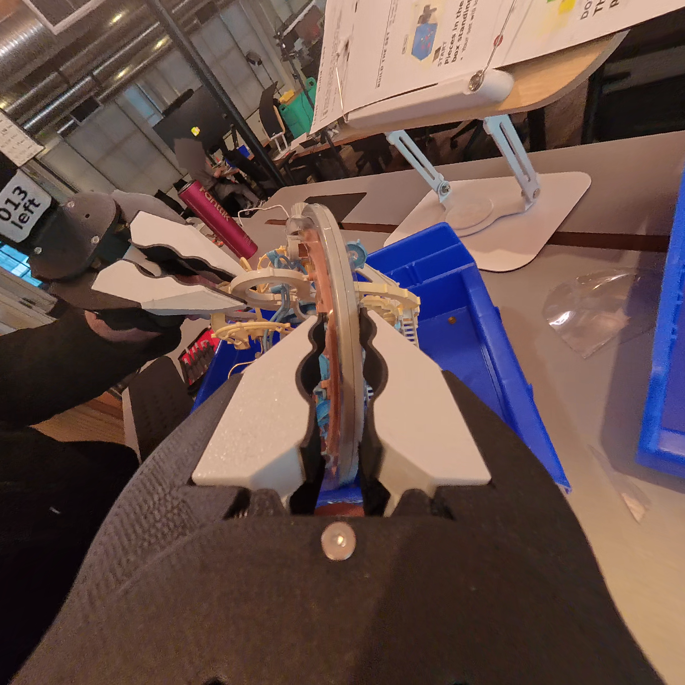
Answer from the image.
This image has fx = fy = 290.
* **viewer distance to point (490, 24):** 20.7 cm
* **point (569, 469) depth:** 19.8 cm
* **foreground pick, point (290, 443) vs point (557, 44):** point (290, 443)
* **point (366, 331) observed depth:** 12.3 cm
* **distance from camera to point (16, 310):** 379.3 cm
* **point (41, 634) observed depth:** 21.5 cm
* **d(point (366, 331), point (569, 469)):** 18.8 cm
